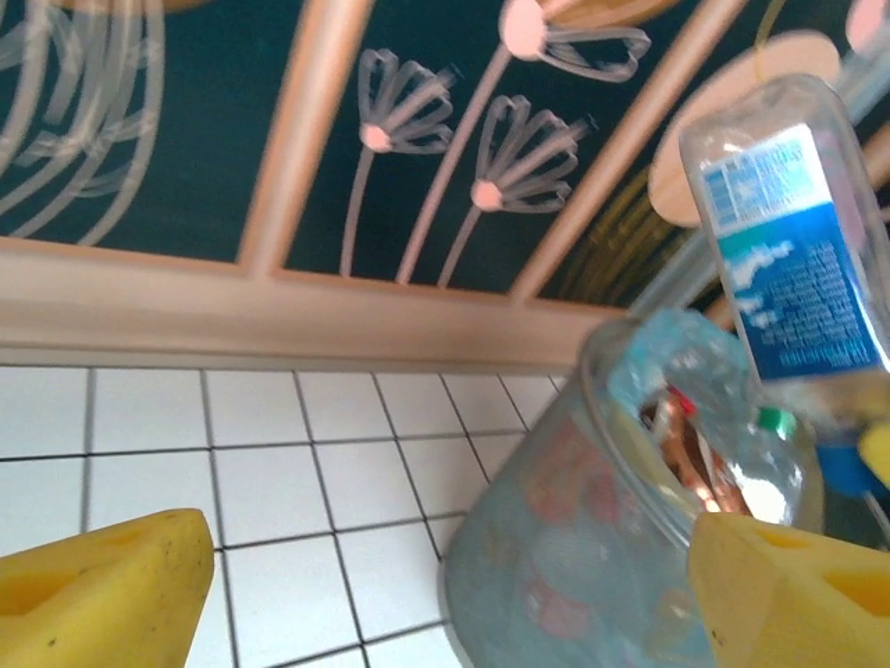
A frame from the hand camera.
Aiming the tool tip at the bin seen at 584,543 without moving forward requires 95 mm right and 222 mm down.
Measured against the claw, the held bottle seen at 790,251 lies right.
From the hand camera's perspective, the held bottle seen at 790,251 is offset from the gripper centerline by 10 mm up.
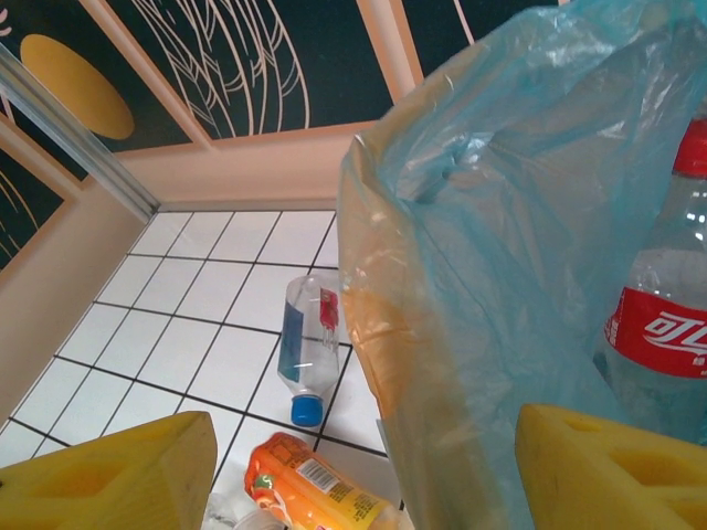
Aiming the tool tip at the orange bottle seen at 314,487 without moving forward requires 34 mm left and 236 mm down.
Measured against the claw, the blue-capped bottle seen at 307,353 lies left.
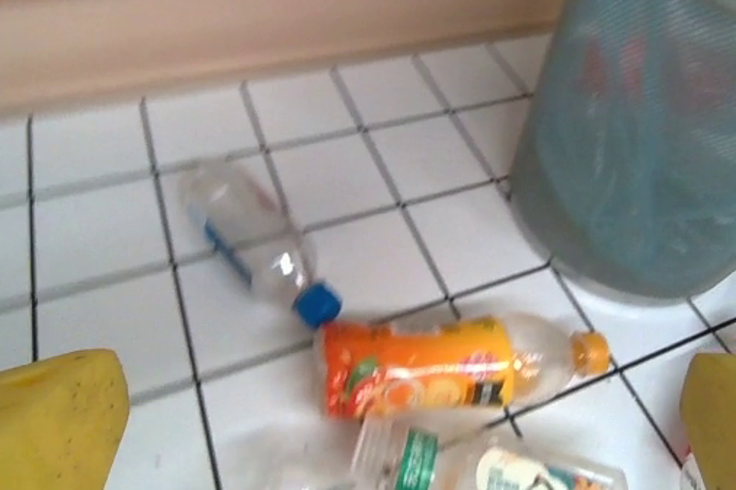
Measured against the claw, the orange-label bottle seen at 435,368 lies right.
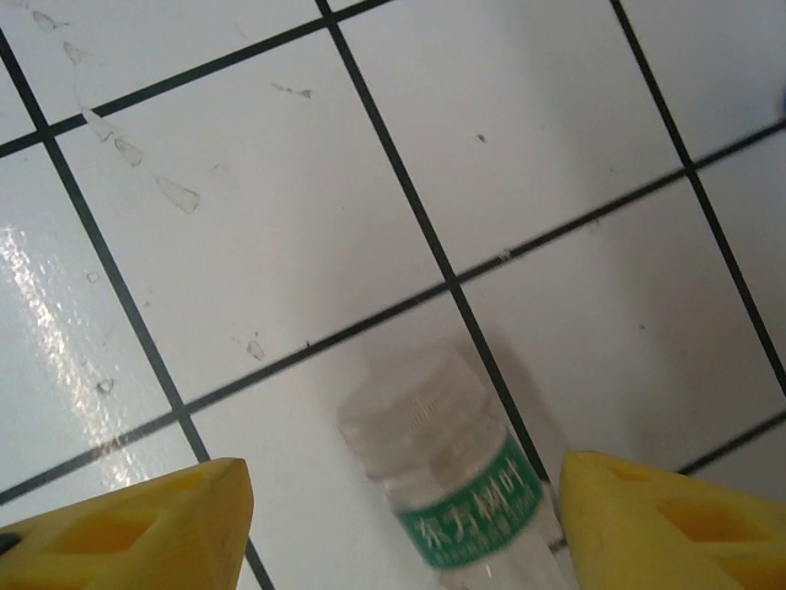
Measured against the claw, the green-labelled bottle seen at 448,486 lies right.
